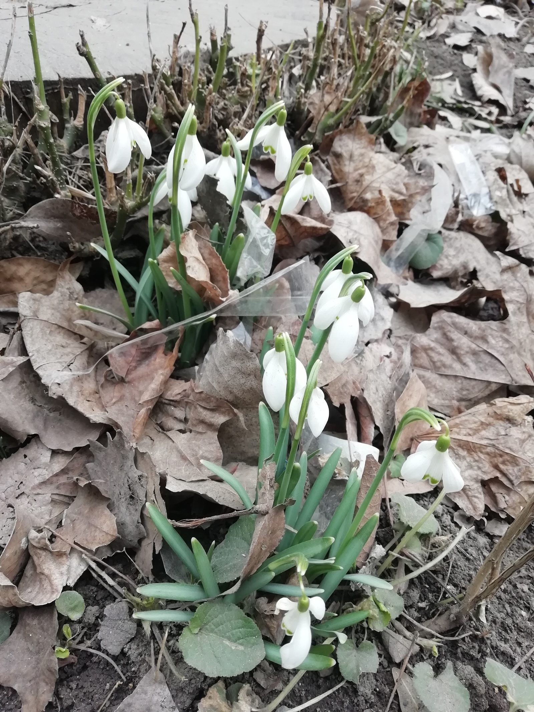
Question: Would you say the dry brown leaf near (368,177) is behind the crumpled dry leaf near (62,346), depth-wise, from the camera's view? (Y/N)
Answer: Y

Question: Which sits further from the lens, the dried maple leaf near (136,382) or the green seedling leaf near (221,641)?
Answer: the dried maple leaf

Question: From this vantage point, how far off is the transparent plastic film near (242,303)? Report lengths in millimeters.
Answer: approximately 439 mm

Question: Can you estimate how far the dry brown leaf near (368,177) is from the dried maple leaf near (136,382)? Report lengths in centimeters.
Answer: approximately 26.1 cm

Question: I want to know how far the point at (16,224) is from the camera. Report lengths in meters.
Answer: approximately 0.436 m

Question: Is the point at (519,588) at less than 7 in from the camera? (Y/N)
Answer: N

